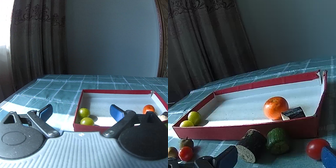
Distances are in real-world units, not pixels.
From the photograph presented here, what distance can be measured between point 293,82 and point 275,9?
3.365ft

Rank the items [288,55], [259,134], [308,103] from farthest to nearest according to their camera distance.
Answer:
[288,55] → [308,103] → [259,134]

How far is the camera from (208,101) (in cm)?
46.7

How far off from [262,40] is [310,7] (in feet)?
1.667

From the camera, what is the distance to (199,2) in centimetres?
108.7

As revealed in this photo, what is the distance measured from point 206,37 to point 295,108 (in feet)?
3.545

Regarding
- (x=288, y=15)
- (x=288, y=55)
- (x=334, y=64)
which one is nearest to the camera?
(x=334, y=64)

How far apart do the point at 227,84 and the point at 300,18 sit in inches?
31.64

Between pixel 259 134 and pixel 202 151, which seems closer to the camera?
pixel 259 134

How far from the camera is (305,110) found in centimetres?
27.8

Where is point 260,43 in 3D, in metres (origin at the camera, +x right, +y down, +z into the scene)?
(0.063, -0.354, 1.431)

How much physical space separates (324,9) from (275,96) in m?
0.924

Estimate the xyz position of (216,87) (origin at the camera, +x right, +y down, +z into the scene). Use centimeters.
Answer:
(-15.4, 1.4, 69.9)

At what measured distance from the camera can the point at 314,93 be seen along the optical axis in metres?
0.328

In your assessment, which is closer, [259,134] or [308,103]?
[259,134]

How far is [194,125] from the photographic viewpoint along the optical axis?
0.370m

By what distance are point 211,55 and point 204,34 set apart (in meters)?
0.172

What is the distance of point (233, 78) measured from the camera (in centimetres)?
75.7

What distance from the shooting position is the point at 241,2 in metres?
1.377

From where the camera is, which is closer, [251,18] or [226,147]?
[226,147]

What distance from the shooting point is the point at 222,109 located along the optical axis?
0.417m

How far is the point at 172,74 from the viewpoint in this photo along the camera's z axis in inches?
42.01

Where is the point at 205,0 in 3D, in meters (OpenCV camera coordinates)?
(-0.409, -0.699, 1.218)
